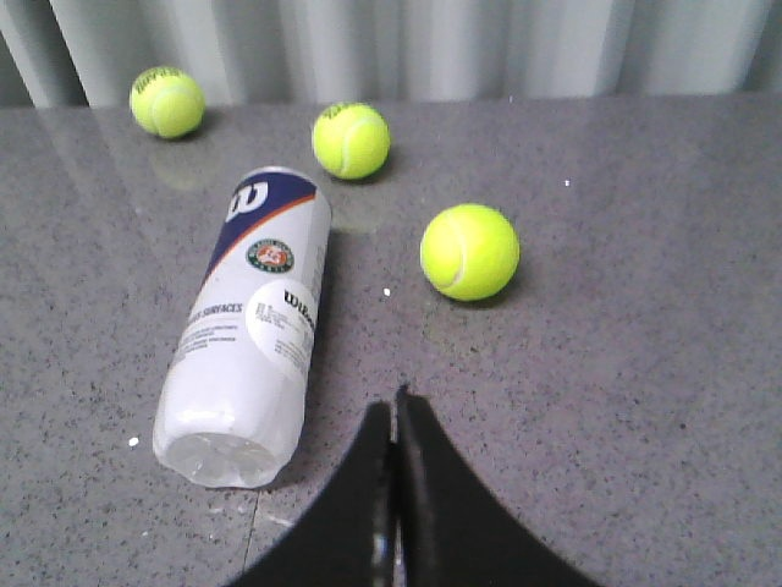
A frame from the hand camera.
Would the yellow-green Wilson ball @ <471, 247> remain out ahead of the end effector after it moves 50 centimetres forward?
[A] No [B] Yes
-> [A]
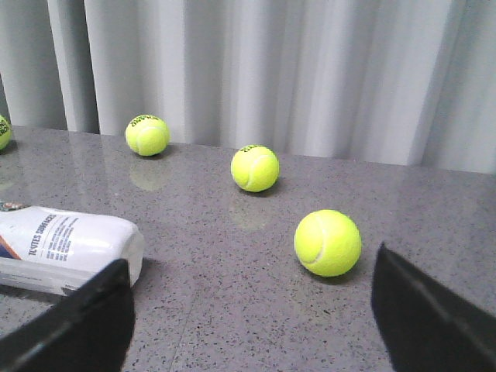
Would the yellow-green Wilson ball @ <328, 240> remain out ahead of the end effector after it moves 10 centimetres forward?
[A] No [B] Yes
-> [B]
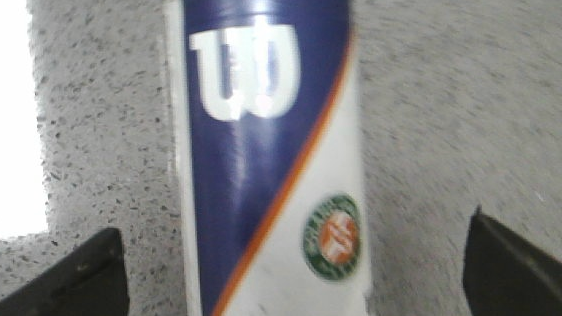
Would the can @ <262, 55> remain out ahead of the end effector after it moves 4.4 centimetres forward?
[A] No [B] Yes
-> [B]
